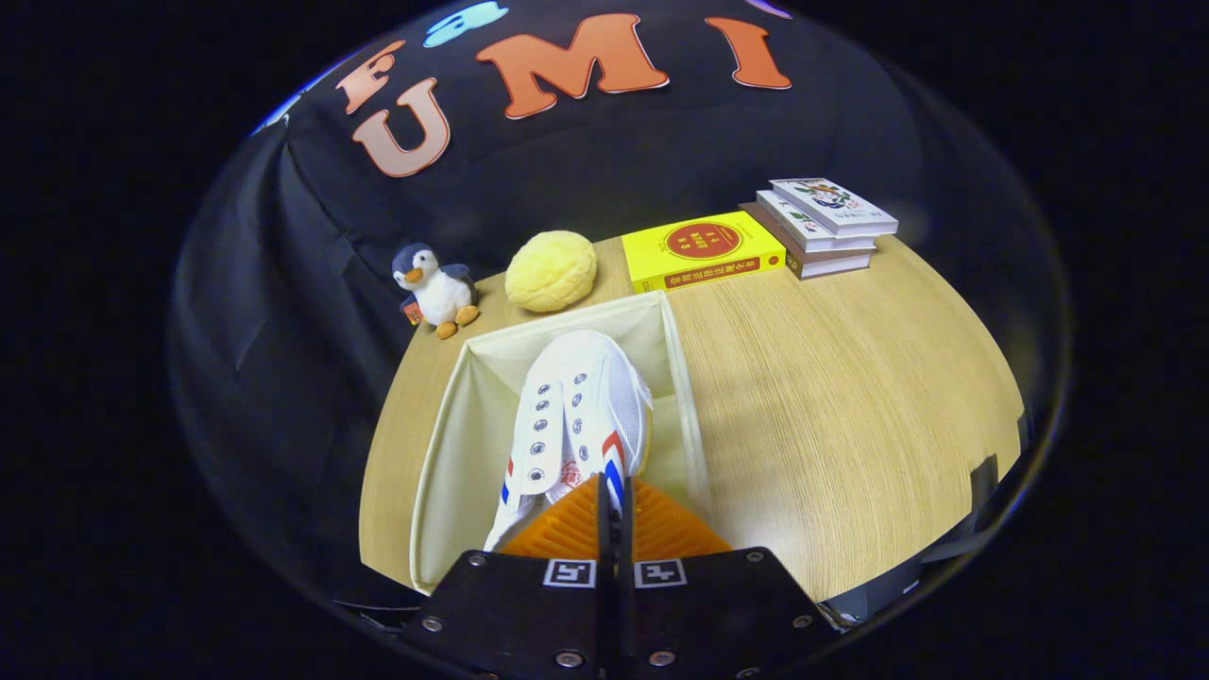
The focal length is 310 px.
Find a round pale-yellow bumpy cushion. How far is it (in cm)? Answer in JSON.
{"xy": [551, 271], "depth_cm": 45.9}
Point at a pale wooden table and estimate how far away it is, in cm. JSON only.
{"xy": [850, 397], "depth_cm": 27.6}
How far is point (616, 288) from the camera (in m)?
0.520
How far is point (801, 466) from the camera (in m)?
0.246
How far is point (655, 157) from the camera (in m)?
0.555
